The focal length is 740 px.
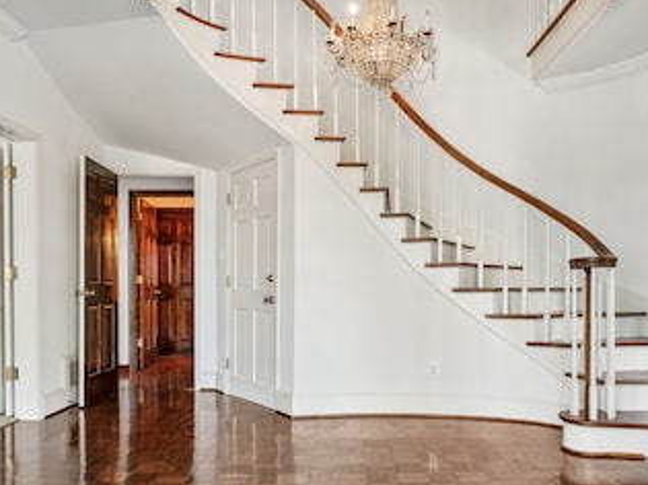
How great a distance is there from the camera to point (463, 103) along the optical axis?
6353 millimetres

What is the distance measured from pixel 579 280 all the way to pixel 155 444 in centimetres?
298

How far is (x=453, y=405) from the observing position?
5.23 metres

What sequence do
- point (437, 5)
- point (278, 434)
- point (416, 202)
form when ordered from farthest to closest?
point (437, 5)
point (416, 202)
point (278, 434)

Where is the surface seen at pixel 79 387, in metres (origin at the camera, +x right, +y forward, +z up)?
(-1.84, 5.60, -1.10)

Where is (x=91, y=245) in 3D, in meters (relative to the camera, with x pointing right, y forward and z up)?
(-1.81, 5.87, -0.03)

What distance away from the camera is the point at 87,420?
16.8 feet

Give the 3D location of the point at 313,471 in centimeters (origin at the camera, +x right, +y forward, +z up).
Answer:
(-5, 370, -116)

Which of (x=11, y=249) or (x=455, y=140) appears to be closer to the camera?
(x=11, y=249)

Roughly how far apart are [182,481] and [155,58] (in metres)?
2.69

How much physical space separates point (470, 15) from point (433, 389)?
328cm

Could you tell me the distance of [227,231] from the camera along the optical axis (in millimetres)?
6479

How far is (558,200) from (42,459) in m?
4.12

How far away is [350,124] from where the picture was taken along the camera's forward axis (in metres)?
6.04

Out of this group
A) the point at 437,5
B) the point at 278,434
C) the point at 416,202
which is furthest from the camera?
the point at 437,5

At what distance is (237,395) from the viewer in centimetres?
625

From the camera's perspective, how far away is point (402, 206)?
20.0ft

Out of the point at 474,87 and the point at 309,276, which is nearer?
the point at 309,276

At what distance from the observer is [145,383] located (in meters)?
7.30

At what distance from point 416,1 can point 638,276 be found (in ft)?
10.2

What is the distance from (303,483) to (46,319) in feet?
8.51

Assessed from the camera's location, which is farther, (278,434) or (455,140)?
(455,140)

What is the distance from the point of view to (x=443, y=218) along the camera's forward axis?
19.7ft
